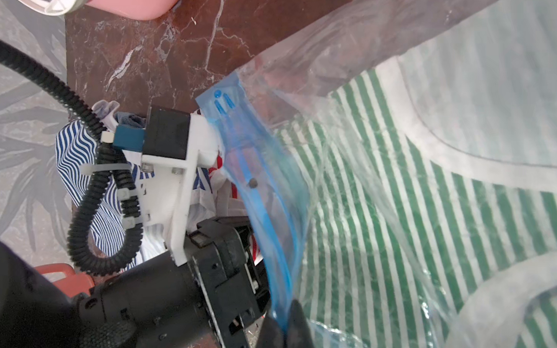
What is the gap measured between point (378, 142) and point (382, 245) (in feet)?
0.227

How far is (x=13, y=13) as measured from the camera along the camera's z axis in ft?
1.671

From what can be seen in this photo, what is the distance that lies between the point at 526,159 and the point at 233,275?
174mm

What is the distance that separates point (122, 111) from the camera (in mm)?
408

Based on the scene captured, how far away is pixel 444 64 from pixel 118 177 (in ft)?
0.697

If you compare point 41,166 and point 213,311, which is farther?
point 41,166

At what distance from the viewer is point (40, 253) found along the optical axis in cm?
59.2

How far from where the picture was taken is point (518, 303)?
0.491 ft

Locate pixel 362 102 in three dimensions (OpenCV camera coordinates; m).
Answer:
(0.061, -0.049, 0.185)

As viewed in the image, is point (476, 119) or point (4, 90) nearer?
point (476, 119)

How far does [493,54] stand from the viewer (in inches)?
5.68

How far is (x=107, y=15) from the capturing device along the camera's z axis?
414 mm

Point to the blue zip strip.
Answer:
(260, 180)

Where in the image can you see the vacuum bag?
(420, 0)

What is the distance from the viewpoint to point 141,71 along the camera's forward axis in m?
0.370

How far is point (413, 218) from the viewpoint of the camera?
0.568ft

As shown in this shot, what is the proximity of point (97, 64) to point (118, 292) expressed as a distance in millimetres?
442

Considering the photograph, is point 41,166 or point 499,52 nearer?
point 499,52

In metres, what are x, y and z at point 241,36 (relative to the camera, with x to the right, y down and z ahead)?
(-0.038, -0.133, 0.262)
